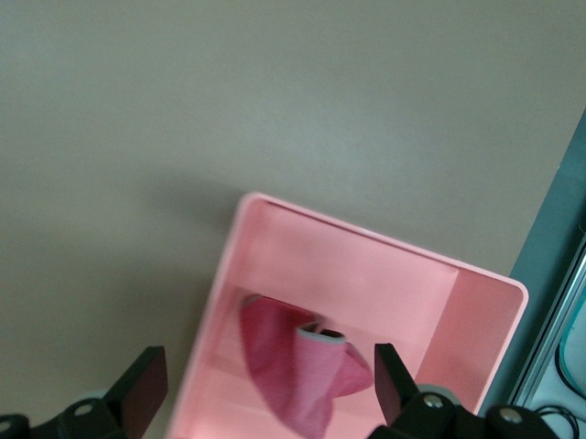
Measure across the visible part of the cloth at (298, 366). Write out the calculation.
Real span ≈ 12.4 cm
Opposite edges: (240, 313), (334, 399)
Span in the image = sqrt((334 - 240)^2 + (399 - 313)^2) = 127 px
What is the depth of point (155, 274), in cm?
38.3
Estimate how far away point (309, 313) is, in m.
0.38
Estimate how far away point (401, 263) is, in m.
0.38
